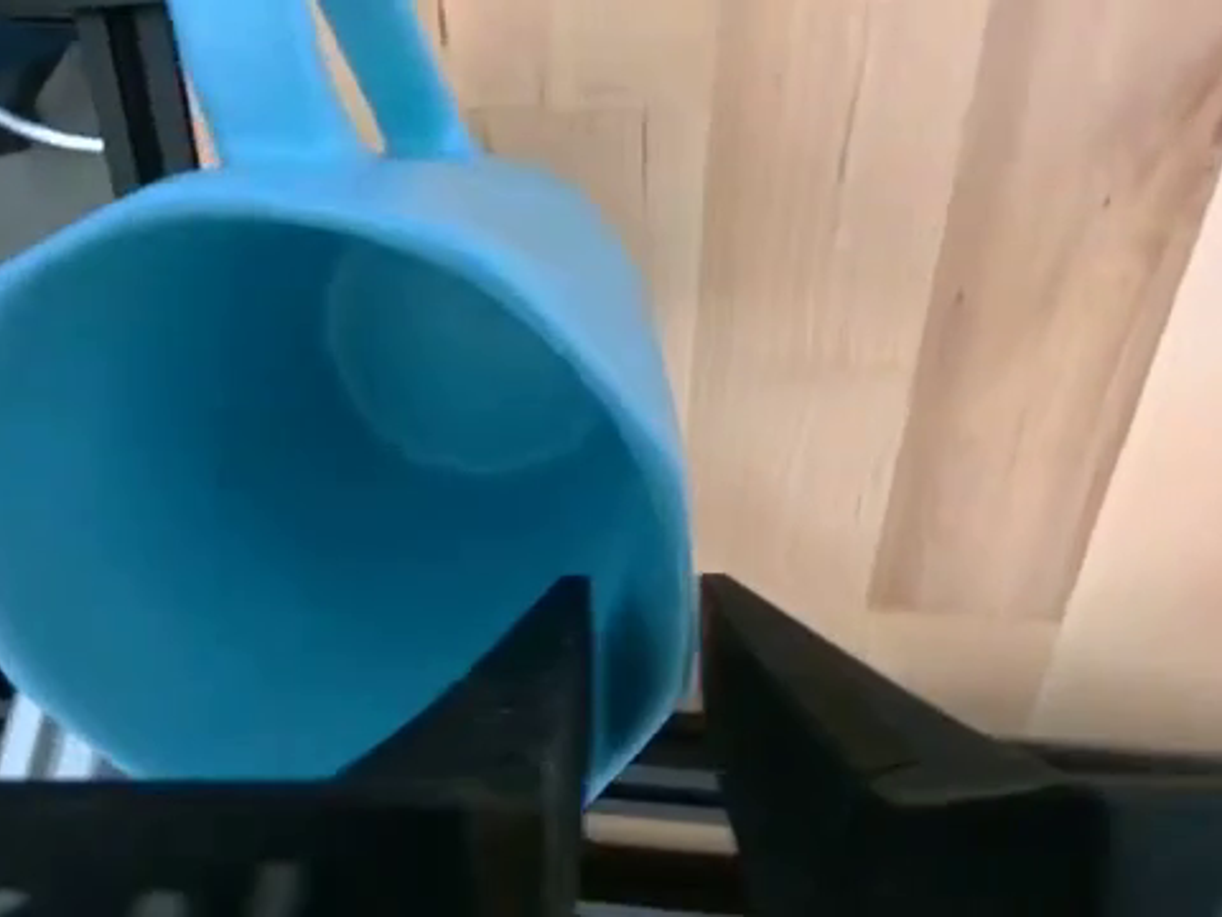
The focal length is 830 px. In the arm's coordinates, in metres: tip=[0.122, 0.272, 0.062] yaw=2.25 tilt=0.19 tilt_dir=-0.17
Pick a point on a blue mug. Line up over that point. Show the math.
Blue mug: pixel (306, 421)
Where the gripper would land: (651, 601)
Error right in the picture ≈ -0.066 m
Error up in the picture ≈ 0.002 m
Picture right, in the arm's axes = (cos(yaw), sin(yaw)) = (cos(2.25), sin(2.25)) = (-0.628, 0.778)
Picture up, in the arm's axes = (-sin(yaw), cos(yaw)) = (-0.778, -0.628)
Move = error right * picture right + error up * picture up = -0.066 * (-0.628, 0.778) + 0.002 * (-0.778, -0.628) = (0.040, -0.053) m
Target = tip + move = (0.122, 0.272) + (0.040, -0.053) = (0.162, 0.219) m
Length of the move = sqrt(0.040^2 + (-0.053)^2) = 0.066 m
Lined up to begin with (within 0.02 m)? 0.066 >= 0.02, so no
